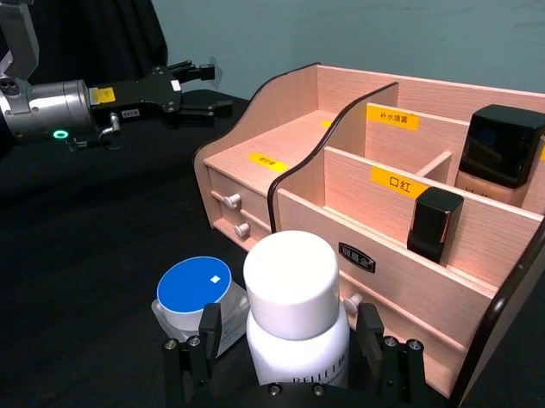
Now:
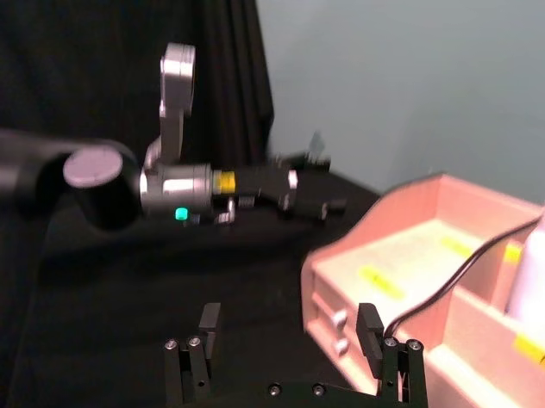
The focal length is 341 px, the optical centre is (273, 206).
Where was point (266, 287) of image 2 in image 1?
[172, 202]
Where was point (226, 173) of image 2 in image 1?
[104, 89]
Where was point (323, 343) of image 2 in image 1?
[229, 233]
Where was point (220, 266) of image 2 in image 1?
[123, 194]
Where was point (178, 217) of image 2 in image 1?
[56, 135]
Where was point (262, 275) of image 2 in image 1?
[167, 193]
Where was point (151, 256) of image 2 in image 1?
[46, 199]
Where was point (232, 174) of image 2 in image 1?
[110, 89]
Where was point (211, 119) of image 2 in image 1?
[95, 58]
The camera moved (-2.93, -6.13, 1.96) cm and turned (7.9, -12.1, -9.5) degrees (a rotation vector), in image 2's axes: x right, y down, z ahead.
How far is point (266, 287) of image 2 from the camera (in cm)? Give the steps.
Match in image 1: (172, 202)
Lens distortion: small
Corrected for the turn = (172, 202) rotated by (-7.9, 12.1, 9.5) degrees = (244, 238)
Shift in y = 238 - 287 = -49 px
Pixels from centre = 238 - 206 = 32 px
Depth = (focal length · move down - pixels from centre · move ahead) / shift = (341 · (-6.13) - 32 · 1.96) / (-49) = (-2090.33 - 62.72) / (-49) = -2153.05 / (-49) = 43.9 cm
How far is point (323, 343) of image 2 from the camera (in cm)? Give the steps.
Match in image 1: (229, 233)
Lens distortion: small
Corrected for the turn = (229, 233) rotated by (-7.9, 12.1, 9.5) degrees = (293, 279)
Shift in y = 279 - 343 = -64 px
Pixels from centre = 279 - 206 = 73 px
Depth = (focal length · move down - pixels from centre · move ahead) / shift = (341 · (-6.13) - 73 · 1.96) / (-64) = (-2090.33 - 143.08) / (-64) = -2233.41 / (-64) = 34.9 cm
